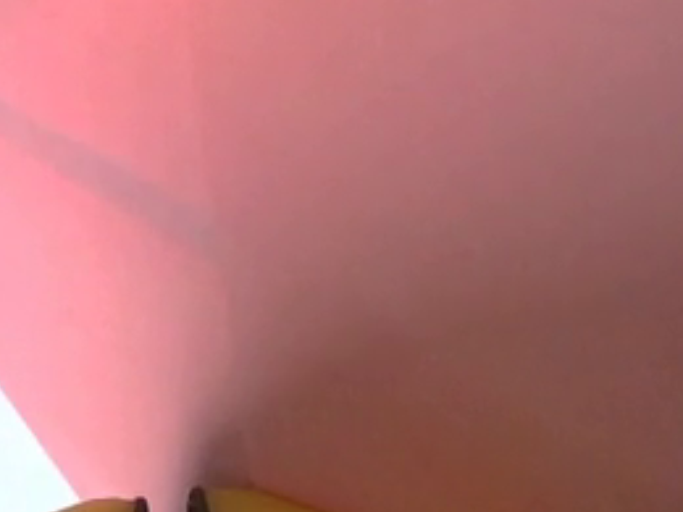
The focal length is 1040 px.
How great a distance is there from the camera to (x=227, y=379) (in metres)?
0.091

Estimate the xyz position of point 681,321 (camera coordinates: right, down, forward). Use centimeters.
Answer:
(2.0, 0.4, 6.8)

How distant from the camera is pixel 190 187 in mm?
86

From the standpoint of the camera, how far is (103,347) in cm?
9.8

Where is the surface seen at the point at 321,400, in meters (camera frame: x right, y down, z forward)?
(-0.002, 0.011, 0.085)

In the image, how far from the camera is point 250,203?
0.083 m

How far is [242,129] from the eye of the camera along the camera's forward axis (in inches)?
3.21

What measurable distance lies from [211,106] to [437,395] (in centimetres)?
2.8

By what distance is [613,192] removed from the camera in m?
0.068

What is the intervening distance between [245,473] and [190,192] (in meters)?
0.025

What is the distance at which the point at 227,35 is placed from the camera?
8.0cm

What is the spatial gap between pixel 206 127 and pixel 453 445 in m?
0.031

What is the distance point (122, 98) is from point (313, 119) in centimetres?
2.0

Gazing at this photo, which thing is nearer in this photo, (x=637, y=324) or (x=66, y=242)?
(x=637, y=324)

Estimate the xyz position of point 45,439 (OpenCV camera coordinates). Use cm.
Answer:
(-3.1, 1.9, 10.7)

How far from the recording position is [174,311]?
0.092m

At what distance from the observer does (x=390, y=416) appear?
3.24 inches

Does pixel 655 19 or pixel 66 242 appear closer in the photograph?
pixel 655 19

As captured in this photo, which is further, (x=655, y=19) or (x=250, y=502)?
(x=250, y=502)

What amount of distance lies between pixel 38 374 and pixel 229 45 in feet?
0.146
